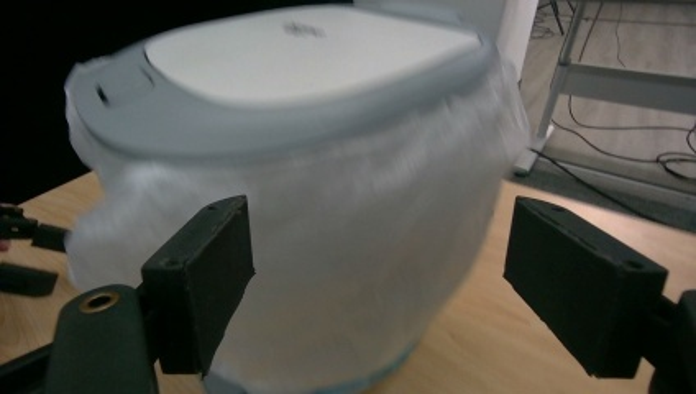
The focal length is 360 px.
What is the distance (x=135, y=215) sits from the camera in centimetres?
11.6

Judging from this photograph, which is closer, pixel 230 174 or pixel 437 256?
pixel 230 174

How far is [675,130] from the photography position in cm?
182.5

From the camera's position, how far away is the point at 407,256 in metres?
0.14

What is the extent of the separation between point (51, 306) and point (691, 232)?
1.79 metres

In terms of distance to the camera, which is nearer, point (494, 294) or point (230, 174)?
point (230, 174)

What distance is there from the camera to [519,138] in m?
0.17

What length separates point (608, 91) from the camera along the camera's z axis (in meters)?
1.53

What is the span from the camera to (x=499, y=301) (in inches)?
13.67

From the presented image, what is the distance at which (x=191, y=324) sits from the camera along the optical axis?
0.211 feet

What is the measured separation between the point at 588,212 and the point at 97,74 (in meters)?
0.51

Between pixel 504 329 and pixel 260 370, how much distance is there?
0.24 meters

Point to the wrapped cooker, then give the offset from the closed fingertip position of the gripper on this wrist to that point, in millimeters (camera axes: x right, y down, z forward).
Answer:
(312,204), offset (-21, -4, 9)

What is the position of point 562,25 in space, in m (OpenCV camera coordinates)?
(1.981, -1.579, 3.266)

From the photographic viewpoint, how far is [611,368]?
0.07m

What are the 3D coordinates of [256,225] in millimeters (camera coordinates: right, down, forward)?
(-31, 10, 121)

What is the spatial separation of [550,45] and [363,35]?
138.88 inches
